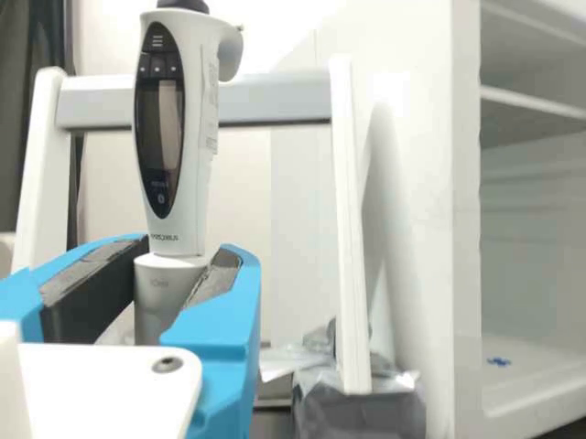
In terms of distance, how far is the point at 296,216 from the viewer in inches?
21.26

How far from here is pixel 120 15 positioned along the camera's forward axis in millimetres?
1152

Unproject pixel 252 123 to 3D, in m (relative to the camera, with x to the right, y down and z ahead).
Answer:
(-0.040, -0.088, 0.363)

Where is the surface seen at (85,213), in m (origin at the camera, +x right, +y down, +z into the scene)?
(-0.605, -0.016, 1.155)

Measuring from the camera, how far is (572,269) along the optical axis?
507mm

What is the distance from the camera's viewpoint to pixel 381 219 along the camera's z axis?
385 mm

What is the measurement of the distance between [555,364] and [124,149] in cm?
112.1

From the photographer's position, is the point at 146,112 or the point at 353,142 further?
the point at 353,142

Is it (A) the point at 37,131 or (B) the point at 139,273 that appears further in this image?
(A) the point at 37,131

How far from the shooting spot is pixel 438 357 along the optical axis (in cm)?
32.8

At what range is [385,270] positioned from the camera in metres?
0.38

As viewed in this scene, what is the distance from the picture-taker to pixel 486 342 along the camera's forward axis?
0.52 m

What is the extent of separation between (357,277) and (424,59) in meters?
0.19

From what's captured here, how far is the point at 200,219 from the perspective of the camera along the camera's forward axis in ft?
0.41

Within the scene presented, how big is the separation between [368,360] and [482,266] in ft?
1.30

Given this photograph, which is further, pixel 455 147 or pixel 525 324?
pixel 525 324

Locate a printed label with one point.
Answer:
(211, 110)

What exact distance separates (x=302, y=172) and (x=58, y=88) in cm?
27.9
